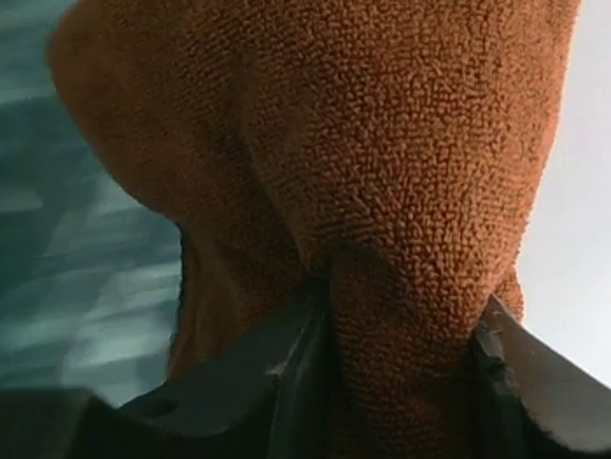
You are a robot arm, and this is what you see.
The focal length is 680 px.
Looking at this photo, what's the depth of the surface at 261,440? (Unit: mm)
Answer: About 74 mm
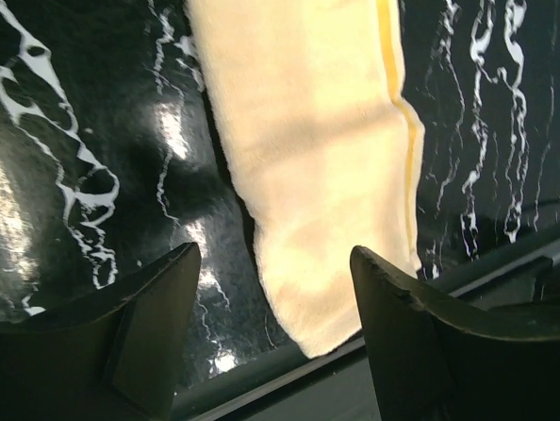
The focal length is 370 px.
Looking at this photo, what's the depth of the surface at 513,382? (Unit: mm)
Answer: About 53 mm
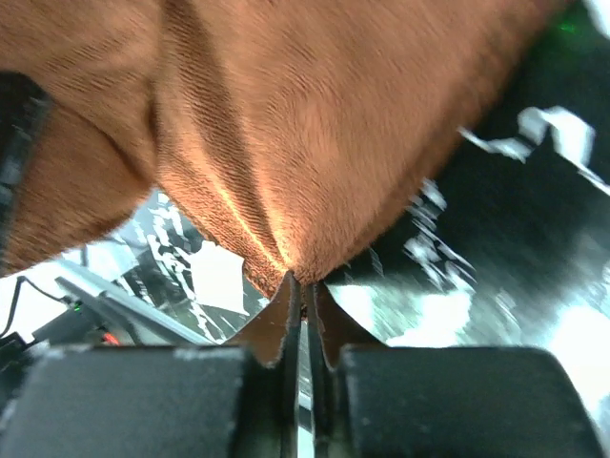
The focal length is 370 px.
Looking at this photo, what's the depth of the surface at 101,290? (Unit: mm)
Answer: About 395 mm
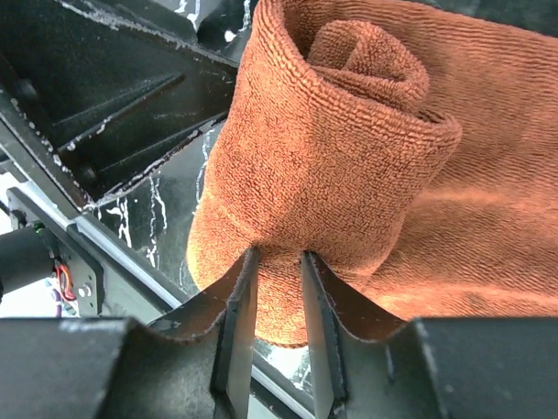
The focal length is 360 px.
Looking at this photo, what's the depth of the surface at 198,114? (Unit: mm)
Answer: About 137 mm
